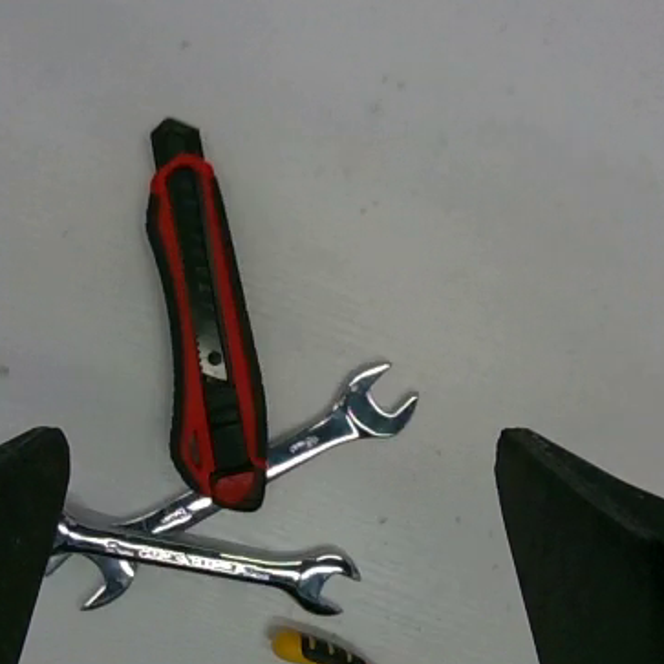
The arm's lateral step to align the jaws with the red-handled cutter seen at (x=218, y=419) is 29 mm to the left.
In the left-right direction, the wrench seen at (x=299, y=575) is displaced from the claw by 3 mm to the right.
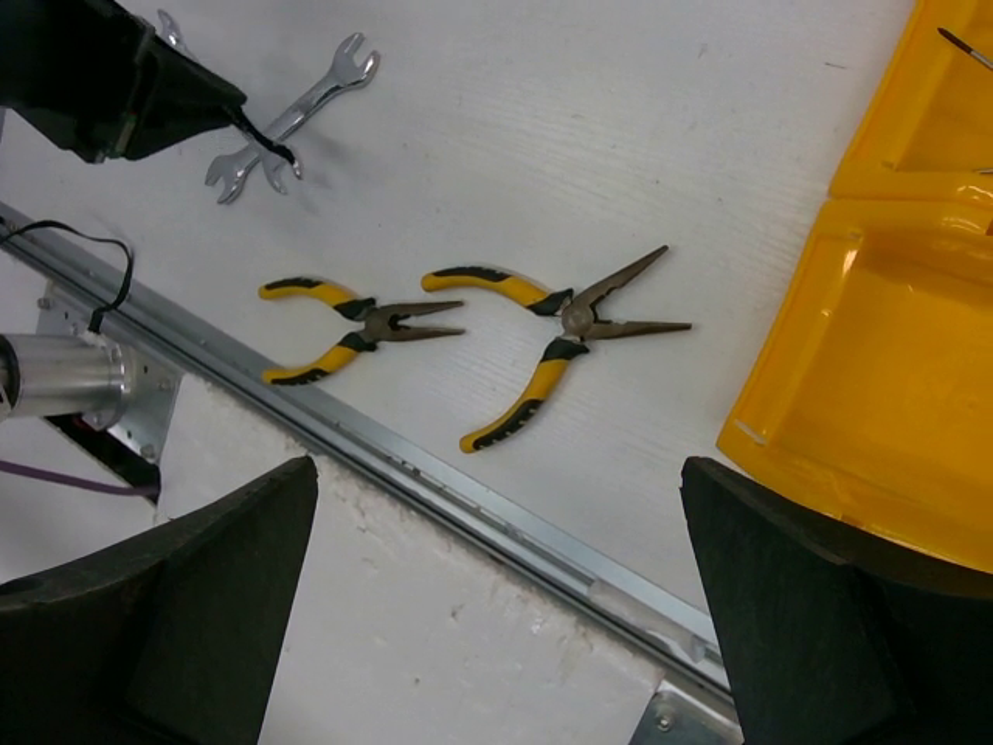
The arm's lateral step to align the jaws with the small silver wrench seen at (x=346, y=76) is 100 mm to the left.
In the left-right direction, the yellow tray seen at (x=860, y=418) is displaced from the claw by 167 mm to the right.
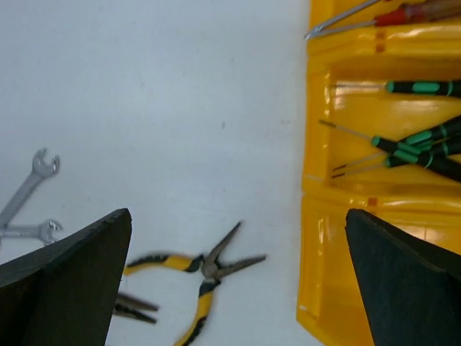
The arm's lateral step to align the jaws with the pliers seen at (x=205, y=263) is 35 mm to the left.
